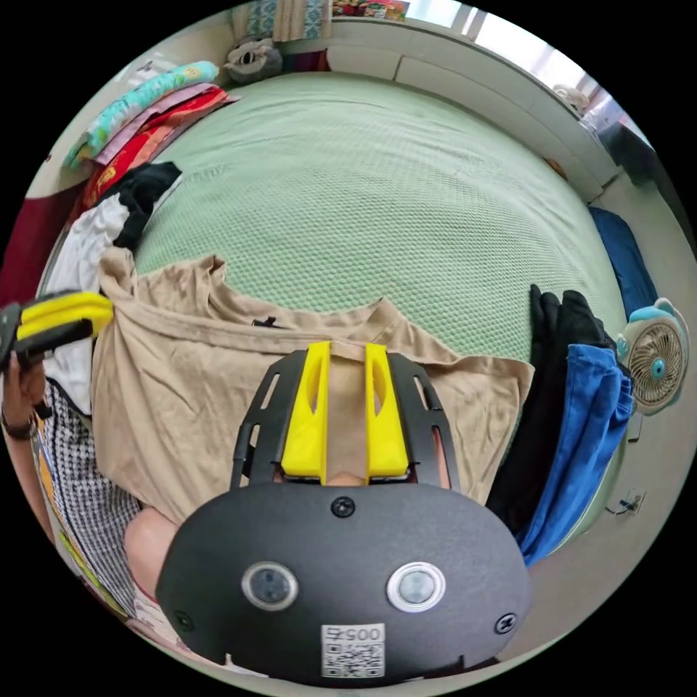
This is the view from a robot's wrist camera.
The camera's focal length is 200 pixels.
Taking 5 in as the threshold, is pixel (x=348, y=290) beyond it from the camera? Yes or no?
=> Yes
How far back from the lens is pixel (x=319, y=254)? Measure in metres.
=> It's about 0.227 m away.
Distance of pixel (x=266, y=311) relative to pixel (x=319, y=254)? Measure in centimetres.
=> approx 9.3 cm
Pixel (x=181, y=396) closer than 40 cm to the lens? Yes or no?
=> Yes
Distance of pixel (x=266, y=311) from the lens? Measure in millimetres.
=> The camera is 208 mm from pixel (x=266, y=311).
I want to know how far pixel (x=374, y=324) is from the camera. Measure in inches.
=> About 8.5 in.
